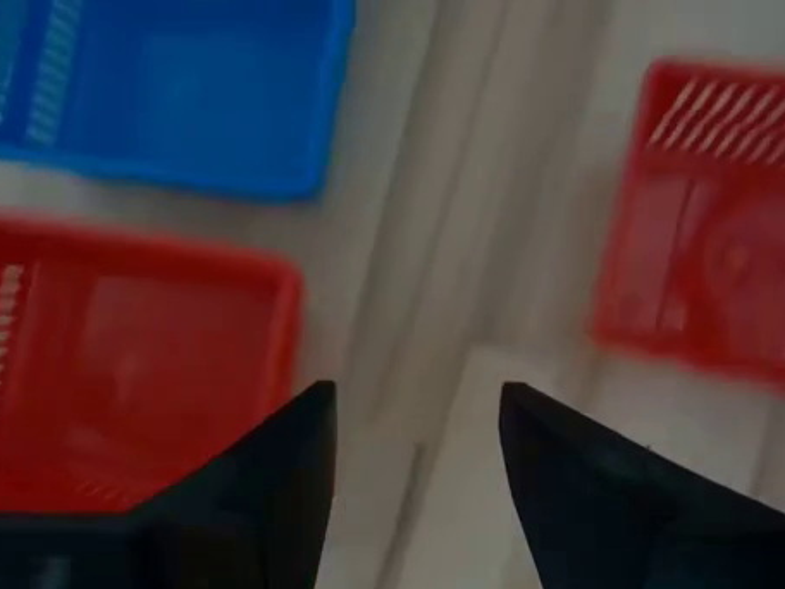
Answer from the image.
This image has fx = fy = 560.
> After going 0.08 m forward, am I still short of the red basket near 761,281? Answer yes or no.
yes
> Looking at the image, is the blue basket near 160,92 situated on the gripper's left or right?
left
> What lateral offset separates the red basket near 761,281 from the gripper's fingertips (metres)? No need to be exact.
right 0.17 m
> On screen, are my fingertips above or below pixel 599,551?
above
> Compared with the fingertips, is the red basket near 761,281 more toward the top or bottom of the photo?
top
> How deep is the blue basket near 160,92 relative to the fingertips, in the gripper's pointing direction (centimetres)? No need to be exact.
around 19 cm
